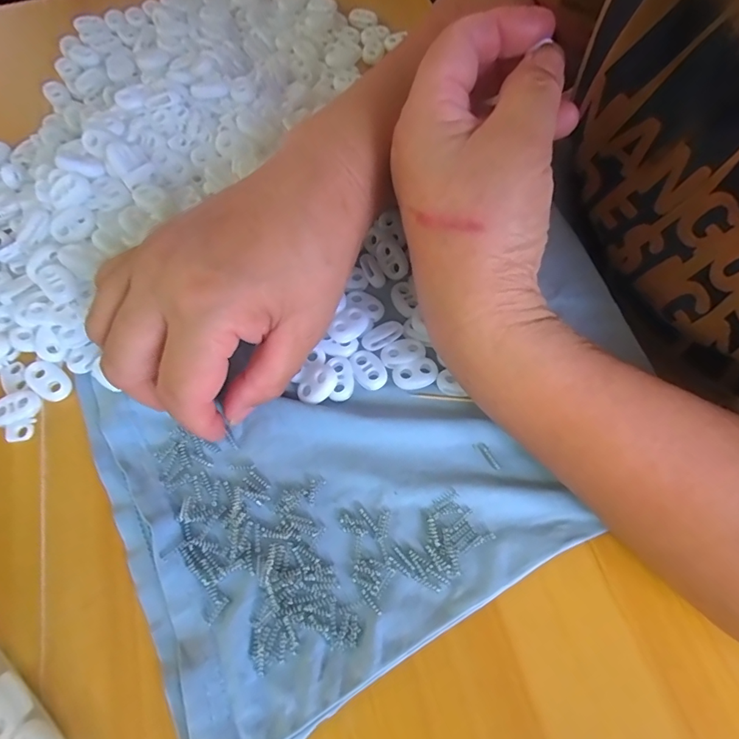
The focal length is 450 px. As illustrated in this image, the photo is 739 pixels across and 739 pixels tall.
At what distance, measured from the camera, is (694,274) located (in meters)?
0.219

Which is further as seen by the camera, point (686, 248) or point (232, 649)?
point (686, 248)

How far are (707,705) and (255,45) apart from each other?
17.41 inches

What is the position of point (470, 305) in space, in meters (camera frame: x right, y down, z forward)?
(0.035, -0.022, 0.158)

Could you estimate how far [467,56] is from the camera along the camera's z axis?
6.70 inches

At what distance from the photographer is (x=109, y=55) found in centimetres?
32.0

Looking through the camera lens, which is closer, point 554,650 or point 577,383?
point 577,383

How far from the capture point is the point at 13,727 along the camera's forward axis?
0.163 m

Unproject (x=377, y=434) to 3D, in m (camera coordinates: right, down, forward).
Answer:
(0.004, 0.030, 0.209)

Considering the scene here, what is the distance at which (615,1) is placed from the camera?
8.11 inches

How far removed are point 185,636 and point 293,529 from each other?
5.6 cm

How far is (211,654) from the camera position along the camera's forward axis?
175 millimetres

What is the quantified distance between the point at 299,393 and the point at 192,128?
0.168 m

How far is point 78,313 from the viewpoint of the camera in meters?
0.219

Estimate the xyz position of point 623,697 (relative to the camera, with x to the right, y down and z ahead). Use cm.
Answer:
(9.9, 12.8, 17.5)

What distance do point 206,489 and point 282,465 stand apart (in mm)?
35

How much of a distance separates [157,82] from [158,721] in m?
0.325

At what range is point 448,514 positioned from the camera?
7.80 inches

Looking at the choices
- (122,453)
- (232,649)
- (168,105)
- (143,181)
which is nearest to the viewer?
(232,649)

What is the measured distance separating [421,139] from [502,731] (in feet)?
0.728

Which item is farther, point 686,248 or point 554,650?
point 686,248

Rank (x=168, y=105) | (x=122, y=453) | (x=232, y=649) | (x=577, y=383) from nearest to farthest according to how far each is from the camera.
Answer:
(x=577, y=383) < (x=232, y=649) < (x=122, y=453) < (x=168, y=105)

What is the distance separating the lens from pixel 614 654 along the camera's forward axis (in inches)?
7.09
